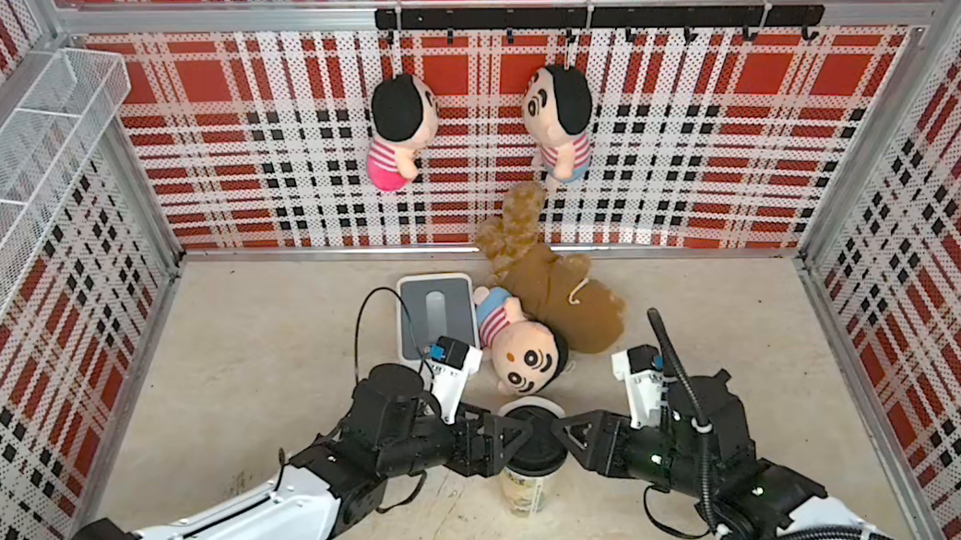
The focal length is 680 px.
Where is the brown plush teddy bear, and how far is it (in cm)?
(553, 287), 103.4 cm
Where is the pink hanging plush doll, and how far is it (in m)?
(402, 112), 0.959 m
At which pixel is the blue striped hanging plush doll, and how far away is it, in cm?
(557, 103), 93.3 cm
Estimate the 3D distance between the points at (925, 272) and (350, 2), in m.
0.902
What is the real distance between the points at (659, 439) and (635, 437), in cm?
2.6
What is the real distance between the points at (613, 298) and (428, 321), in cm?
29.4
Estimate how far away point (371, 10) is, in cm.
90.1
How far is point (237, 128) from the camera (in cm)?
107.8
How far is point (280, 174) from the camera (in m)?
1.159
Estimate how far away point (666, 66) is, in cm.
100.6
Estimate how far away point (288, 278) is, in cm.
121.3
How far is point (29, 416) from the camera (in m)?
0.881
